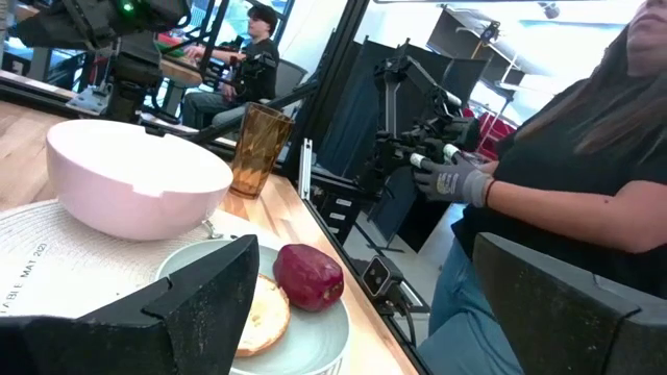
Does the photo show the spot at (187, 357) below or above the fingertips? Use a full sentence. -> In the photo, the spot at (187, 357) is below the fingertips.
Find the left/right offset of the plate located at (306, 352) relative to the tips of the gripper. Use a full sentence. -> The off-center distance of the plate located at (306, 352) from the gripper centerline is 3.9 centimeters to the left.
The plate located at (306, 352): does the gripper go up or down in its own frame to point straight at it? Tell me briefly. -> Go down.
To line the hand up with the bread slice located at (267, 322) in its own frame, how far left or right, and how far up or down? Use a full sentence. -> Move the gripper 7.3 centimeters to the left and 15.9 centimeters down.
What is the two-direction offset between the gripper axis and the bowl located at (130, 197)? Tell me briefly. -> It's 19.7 centimeters to the left and 5.3 centimeters down.
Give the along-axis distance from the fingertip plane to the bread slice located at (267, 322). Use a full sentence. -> Ignoring sideways offset, the bread slice located at (267, 322) is ahead of the fingertips along the gripper's axis by 14.8 centimeters.
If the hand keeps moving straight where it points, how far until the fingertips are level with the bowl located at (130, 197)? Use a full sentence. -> The forward distance from the fingertips along the tool axis to the bowl located at (130, 197) is 18.6 centimeters.
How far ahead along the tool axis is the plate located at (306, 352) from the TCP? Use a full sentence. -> In the gripper's forward direction, the gap from the tips to the plate located at (306, 352) measures 15.2 centimeters.
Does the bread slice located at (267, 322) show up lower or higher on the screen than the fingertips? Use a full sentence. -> The bread slice located at (267, 322) is lower in the photo.
